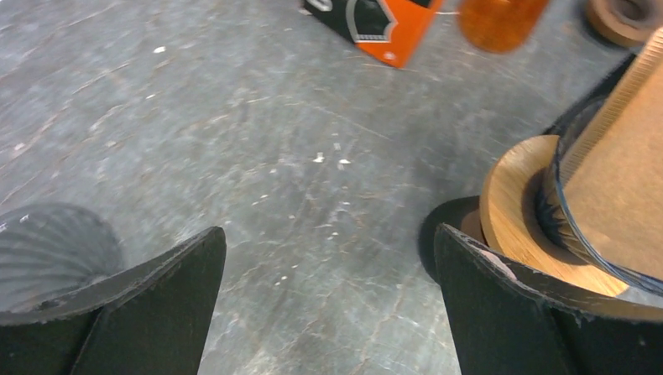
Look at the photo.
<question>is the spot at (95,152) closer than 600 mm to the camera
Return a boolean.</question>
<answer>True</answer>
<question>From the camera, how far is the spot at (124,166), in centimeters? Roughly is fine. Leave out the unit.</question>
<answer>34</answer>
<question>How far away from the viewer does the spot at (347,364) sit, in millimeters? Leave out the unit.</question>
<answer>306</answer>
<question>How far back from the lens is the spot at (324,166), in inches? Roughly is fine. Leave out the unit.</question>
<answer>14</answer>
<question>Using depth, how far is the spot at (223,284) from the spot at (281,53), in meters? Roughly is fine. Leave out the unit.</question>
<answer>0.24</answer>
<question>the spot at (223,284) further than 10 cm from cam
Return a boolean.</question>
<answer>True</answer>
